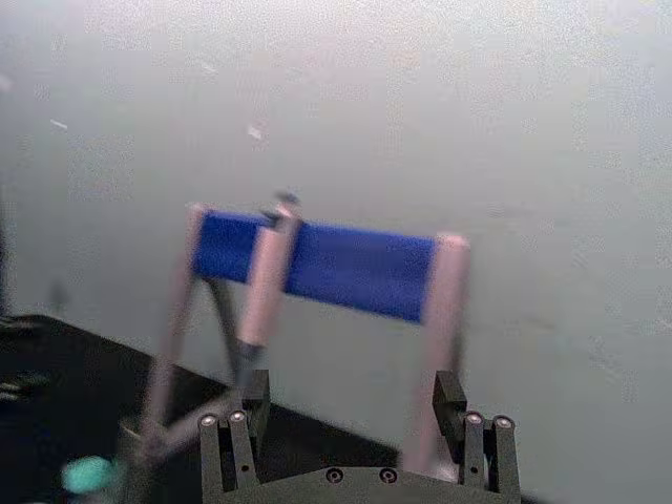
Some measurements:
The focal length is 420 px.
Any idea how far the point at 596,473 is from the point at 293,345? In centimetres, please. Between the point at 596,473 and the point at 293,345, the distance is 35.2 cm.
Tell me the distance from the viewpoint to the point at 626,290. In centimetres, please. From the viewpoint of this photo, the point at 626,290 is 36.2 cm away.
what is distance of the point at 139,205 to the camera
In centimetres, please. From where the picture was taken, the point at 139,205 is about 65.3 cm away.
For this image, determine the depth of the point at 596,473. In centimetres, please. The camera sees the point at 596,473 at a depth of 39.1 cm.
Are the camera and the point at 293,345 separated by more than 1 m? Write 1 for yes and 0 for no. 0
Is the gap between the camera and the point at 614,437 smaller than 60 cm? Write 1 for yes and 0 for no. 1
